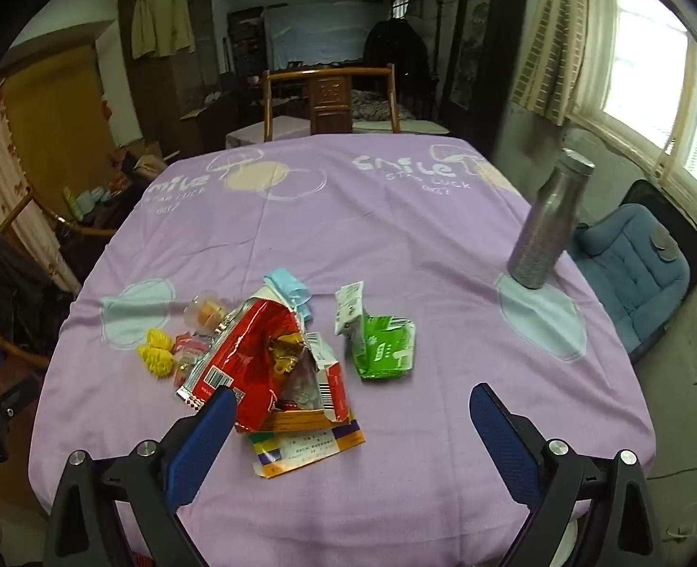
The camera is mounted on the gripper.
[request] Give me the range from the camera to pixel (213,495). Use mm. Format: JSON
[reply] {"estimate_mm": 196}
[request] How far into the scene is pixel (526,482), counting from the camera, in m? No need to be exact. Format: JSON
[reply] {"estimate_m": 0.06}
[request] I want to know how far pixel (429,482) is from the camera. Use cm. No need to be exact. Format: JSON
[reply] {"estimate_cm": 23}
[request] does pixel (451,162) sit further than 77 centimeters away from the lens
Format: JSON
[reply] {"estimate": false}
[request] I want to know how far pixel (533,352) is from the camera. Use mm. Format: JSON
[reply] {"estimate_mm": 291}
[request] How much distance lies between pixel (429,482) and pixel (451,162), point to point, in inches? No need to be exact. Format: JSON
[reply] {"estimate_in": 25}
